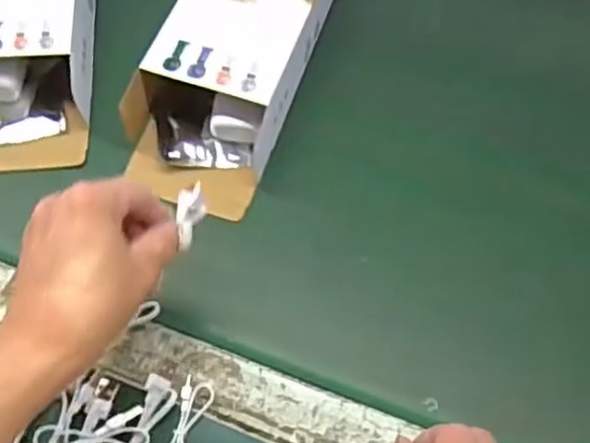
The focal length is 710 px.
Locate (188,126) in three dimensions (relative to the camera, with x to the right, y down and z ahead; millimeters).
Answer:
(-81, -73, 534)

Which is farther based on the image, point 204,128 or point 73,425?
point 204,128

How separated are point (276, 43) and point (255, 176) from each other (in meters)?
0.10

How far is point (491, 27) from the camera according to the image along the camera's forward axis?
605 millimetres

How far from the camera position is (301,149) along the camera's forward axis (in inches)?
22.27

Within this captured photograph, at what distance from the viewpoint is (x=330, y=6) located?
0.59 meters

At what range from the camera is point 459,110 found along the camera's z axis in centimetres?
59.1

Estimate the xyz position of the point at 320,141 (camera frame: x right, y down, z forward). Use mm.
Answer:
(19, -64, 571)

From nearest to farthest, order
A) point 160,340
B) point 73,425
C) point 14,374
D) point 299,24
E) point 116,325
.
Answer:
point 14,374 → point 116,325 → point 73,425 → point 160,340 → point 299,24

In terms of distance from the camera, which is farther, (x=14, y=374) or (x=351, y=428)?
(x=351, y=428)

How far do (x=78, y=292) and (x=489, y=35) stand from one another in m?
0.43

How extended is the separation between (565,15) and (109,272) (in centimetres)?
45.7

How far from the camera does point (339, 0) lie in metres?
0.60

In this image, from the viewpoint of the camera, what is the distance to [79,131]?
0.52 meters

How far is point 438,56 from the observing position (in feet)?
1.97

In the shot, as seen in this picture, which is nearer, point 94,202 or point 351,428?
point 94,202

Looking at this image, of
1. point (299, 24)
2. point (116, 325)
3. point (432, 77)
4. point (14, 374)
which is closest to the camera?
point (14, 374)

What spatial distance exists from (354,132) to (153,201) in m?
0.23

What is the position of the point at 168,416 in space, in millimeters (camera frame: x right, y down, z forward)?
(-74, 113, 406)

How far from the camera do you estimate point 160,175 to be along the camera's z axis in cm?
50.2

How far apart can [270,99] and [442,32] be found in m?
0.19

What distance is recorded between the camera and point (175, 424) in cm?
40.5

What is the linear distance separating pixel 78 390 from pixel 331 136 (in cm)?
28.3
